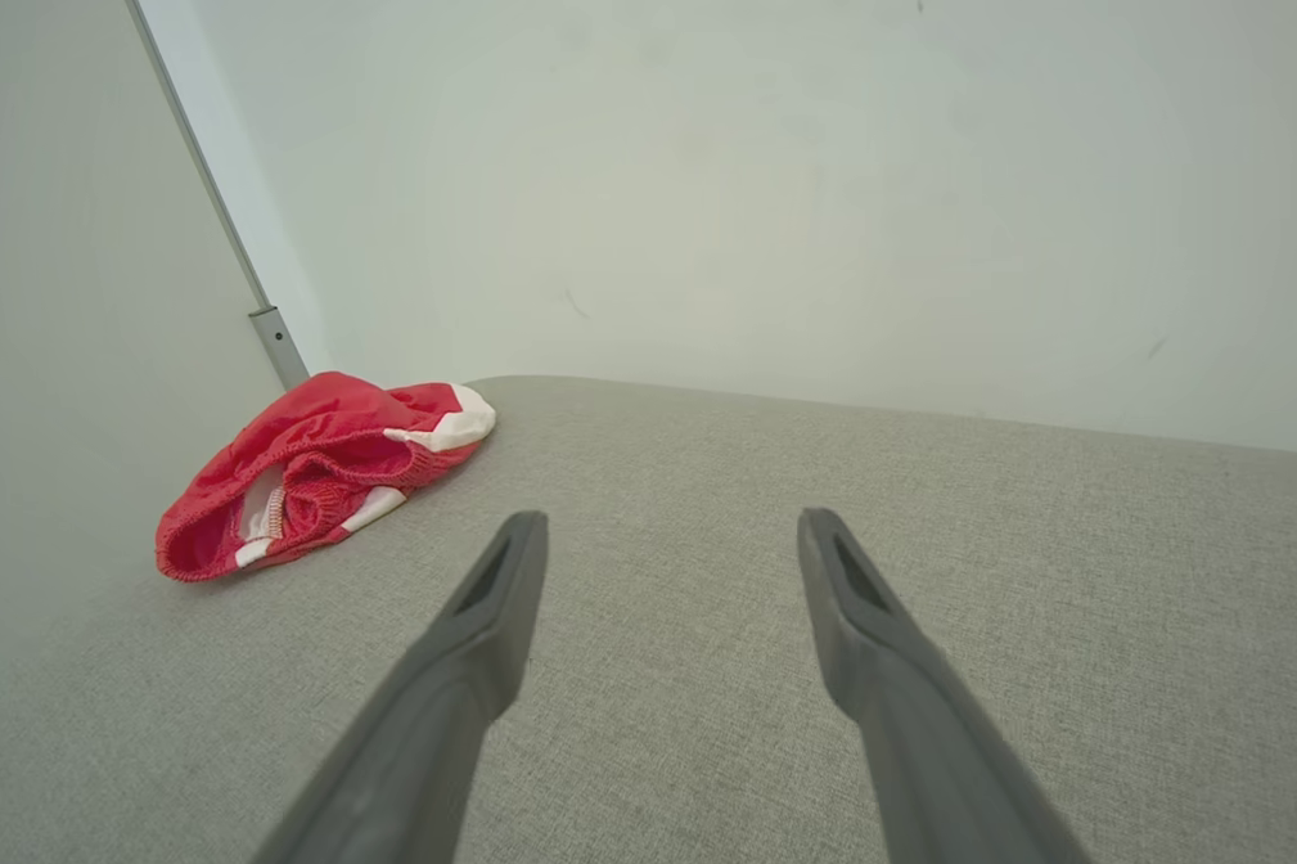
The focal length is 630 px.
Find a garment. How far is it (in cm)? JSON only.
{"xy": [315, 469], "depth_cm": 36.8}
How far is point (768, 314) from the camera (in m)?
0.60
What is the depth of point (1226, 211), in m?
0.40
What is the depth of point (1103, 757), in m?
0.18
